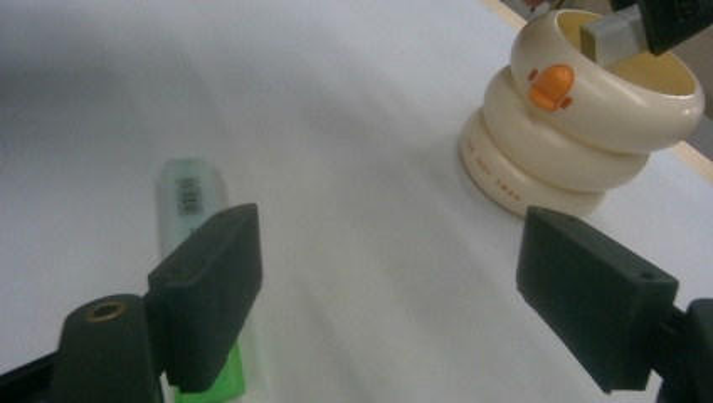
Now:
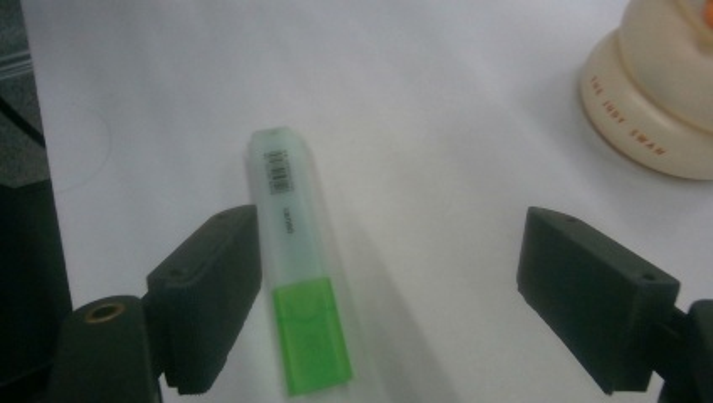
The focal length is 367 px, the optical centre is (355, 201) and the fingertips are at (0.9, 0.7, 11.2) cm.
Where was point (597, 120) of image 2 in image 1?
[472, 171]
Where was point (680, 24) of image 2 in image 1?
[518, 102]
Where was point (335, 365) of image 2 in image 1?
[229, 381]
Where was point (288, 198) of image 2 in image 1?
[196, 220]
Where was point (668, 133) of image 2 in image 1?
[522, 183]
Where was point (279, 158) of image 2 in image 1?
[191, 184]
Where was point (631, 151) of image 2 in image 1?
[497, 197]
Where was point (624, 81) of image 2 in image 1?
[490, 144]
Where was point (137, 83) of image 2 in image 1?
[46, 109]
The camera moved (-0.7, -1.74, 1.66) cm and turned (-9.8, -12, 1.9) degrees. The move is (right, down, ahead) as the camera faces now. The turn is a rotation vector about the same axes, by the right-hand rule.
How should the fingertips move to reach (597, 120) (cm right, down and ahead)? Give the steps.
Match in image 1: (472, 171)
Lens distortion: small, but there's too little parallax to triangulate reliably
Depth ≈ 19.5 cm
Right of the camera ≈ 13.0 cm
Down from the camera ≈ -4.4 cm
Offset = (right, down, depth) - fingertips = (13.0, -4.4, 19.5) - (0.9, 0.7, 11.2) = (12.1, -5.1, 8.3) cm
Between the fingers? no
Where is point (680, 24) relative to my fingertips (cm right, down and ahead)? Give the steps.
Match in image 1: (518, 102)
Lens distortion: small
Without the rotation = (518, 102) rotated by (9.8, 12, -1.9) degrees = (633, 3)
Disparity in x = 633 - 680 = -47 px
Pixels from centre = 633 - 355 = 278 px
Depth = (focal length * move right - pixels from centre * move ahead) / disparity = (367 * (-0.7) - 278 * 1.66) / (-47) = (-256.9 - 461.48) / (-47) = -718.38 / (-47) = 15.3 cm
Right of the camera = (x - centre x) * depth / focal length = (680 - 355) * 15.3 / 367 = 13.5 cm
Down from the camera = (y - centre y) * depth / focal length = (24 - 201) * 15.3 / 367 = -7.4 cm
Offset = (right, down, depth) - fingertips = (13.5, -7.4, 15.3) - (0.9, 0.7, 11.2) = (12.6, -8.1, 4.1) cm
Between the fingers? no
